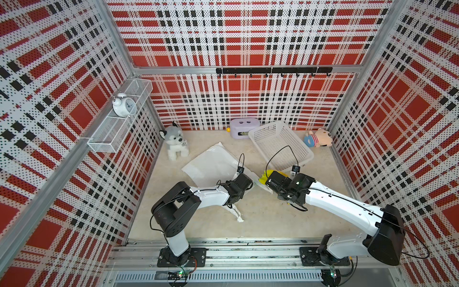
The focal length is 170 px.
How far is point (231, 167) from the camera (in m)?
1.017
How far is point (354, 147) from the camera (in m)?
1.017
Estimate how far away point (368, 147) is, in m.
0.905
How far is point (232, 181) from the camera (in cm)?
74.0
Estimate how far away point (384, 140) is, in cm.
80.5
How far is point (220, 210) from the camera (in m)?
0.887
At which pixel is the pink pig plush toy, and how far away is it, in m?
(320, 137), 1.105 m
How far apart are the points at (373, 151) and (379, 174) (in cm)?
11.8
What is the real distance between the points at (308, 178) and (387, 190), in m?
0.527
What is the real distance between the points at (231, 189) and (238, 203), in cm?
23.6
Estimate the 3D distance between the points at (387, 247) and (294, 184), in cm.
24.8
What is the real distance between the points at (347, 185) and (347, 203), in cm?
62.3
